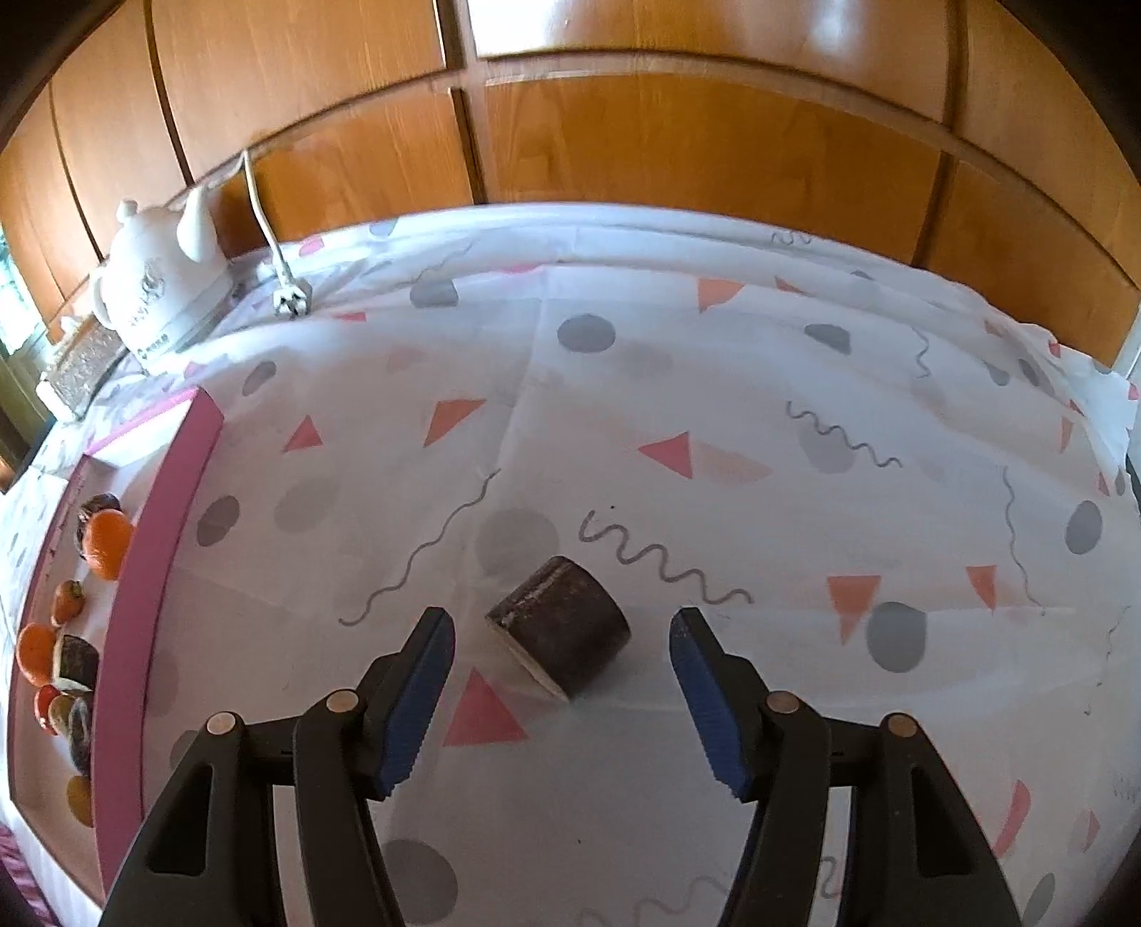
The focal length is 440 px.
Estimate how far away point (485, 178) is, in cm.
29.4
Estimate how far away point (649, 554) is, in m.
0.156
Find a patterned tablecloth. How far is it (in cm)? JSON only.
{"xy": [712, 399], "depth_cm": 19.5}
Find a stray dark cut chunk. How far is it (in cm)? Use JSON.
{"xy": [559, 624], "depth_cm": 11.3}
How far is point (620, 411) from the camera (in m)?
0.195
